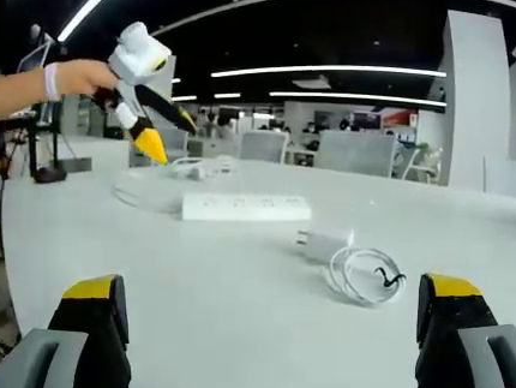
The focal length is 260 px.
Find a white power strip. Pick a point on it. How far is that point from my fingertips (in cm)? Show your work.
Where the fingertips would meet: pixel (293, 274), depth ≈ 12.8 cm
White power strip: pixel (199, 206), depth ≈ 38.0 cm
Forward = object depth - fingertip depth = 38.0 - 12.8 = 25.2 cm
Right of the fingertips ≈ -12.3 cm
Down from the fingertips ≈ -0.1 cm
Total distance = sqrt(forward^2 + right^2 + down^2) = sqrt(25.2^2 + (-12.3)^2 + (-0.1)^2) = 28.0 cm
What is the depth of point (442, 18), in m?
2.08
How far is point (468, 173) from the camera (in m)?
1.94
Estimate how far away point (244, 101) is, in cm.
506.4
